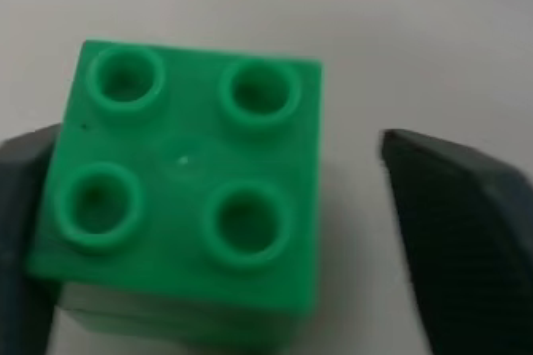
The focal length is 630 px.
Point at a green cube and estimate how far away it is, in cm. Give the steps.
Location: (178, 222)
Endpoints: (47, 183), (316, 208)
Size in the image = sqrt((316 - 47)^2 + (208 - 183)^2) = 270 px
Real size ≈ 3.4 cm
Depth = focal length * real size / size in the image = 630 * 3.4 / 270 = 7.9 cm
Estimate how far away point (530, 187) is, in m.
0.07
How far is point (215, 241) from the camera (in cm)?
7.1
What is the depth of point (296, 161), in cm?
7.8
